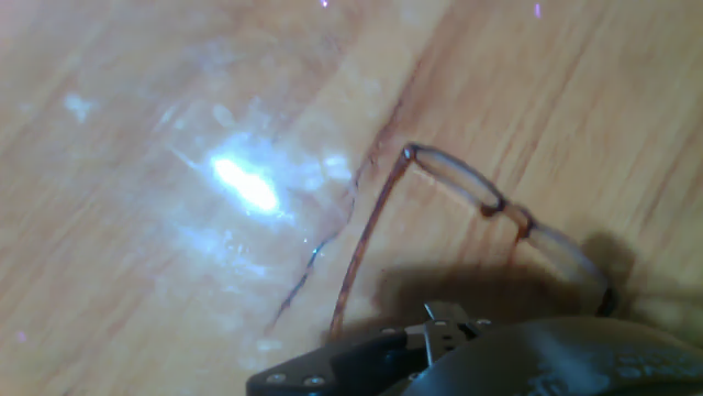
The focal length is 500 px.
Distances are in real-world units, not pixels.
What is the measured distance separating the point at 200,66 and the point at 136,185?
0.270ft

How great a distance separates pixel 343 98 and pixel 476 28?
0.299ft

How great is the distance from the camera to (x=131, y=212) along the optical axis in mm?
306

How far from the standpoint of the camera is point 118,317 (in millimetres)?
311

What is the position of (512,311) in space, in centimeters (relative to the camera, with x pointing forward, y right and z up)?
(31.5, 9.7, -7.0)

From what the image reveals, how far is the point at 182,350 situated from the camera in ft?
1.029

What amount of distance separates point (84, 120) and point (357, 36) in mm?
173

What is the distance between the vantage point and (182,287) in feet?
1.018

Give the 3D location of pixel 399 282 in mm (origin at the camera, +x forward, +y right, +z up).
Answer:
(312, 26, -52)

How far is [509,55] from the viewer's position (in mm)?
304

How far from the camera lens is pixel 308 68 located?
0.992 feet

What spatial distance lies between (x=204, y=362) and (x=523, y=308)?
204mm

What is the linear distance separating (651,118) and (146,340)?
342mm

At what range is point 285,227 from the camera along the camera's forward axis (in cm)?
30.9

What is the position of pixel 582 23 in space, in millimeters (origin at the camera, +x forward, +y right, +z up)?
(303, 136, 107)

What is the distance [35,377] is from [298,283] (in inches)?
6.95

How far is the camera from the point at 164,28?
0.299 metres

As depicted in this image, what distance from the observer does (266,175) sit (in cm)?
30.6
